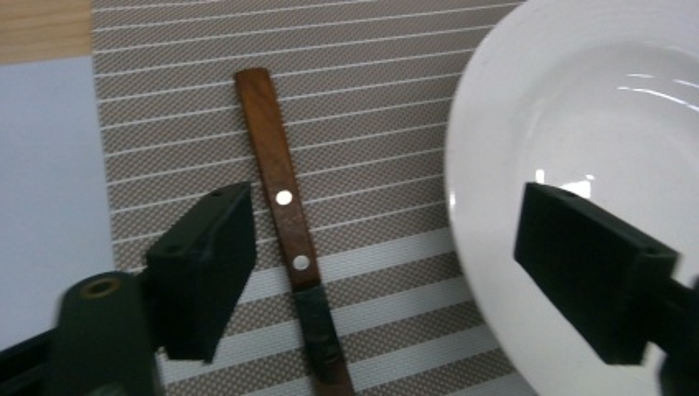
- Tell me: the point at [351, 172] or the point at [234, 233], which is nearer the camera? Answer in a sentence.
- The nearer to the camera, of the point at [351, 172] and the point at [234, 233], is the point at [234, 233].
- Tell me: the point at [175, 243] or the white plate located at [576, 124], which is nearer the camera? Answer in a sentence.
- The nearer to the camera, of the point at [175, 243] and the white plate located at [576, 124], is the point at [175, 243].
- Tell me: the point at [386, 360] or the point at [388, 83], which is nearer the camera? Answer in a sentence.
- The nearer to the camera, of the point at [386, 360] and the point at [388, 83], is the point at [386, 360].
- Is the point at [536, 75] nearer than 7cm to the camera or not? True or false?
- false
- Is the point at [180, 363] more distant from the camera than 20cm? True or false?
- false
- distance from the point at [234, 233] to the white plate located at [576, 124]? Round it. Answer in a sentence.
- A string stretched from the point at [234, 233] to the white plate located at [576, 124] would measure 18cm.
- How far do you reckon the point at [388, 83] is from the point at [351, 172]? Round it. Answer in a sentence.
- The 3D distance between the point at [388, 83] and the point at [351, 172] comes to 5cm.
